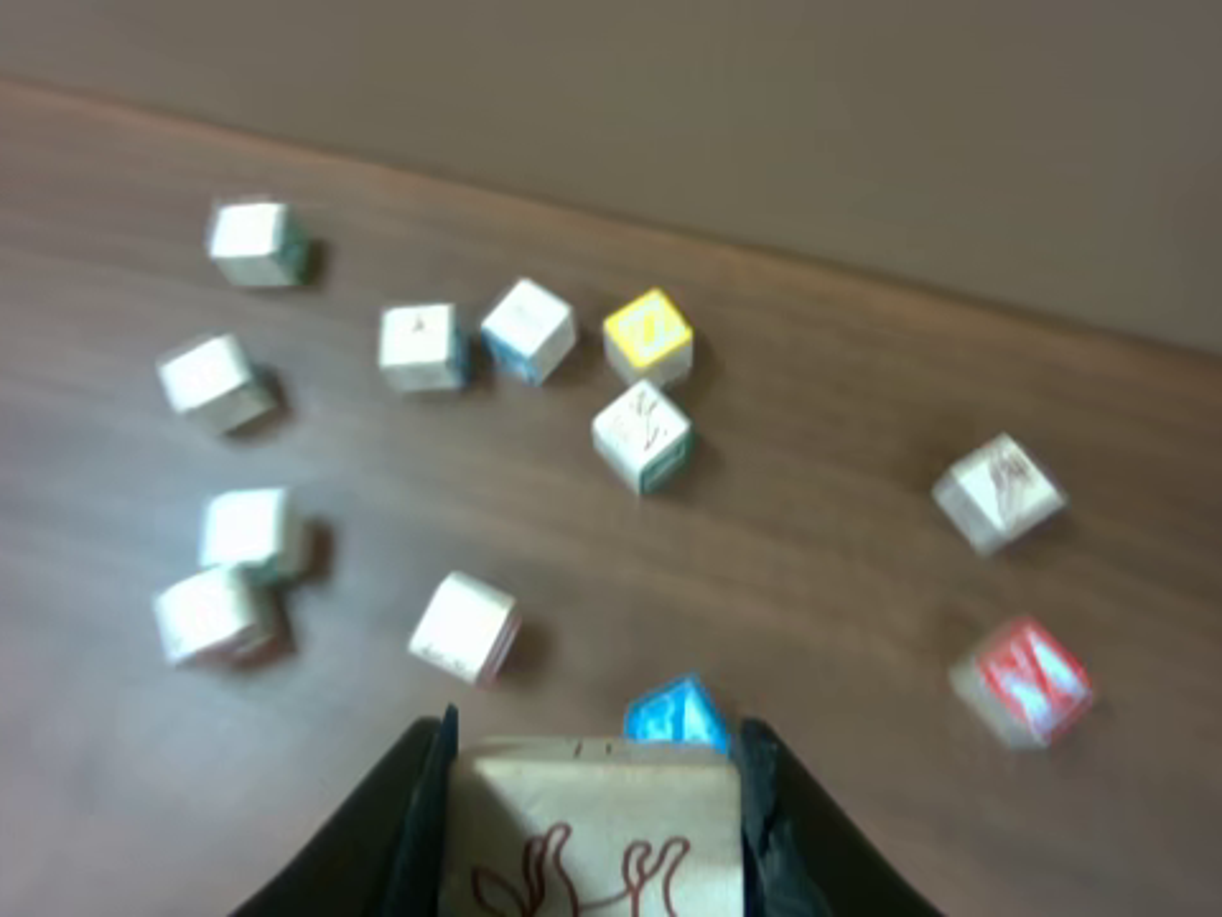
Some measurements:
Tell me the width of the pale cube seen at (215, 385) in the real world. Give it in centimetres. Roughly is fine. 4 centimetres
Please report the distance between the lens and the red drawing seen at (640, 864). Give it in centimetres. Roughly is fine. 8 centimetres
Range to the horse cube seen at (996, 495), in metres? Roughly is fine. 0.33 metres
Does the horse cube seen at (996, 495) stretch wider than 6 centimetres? Nope
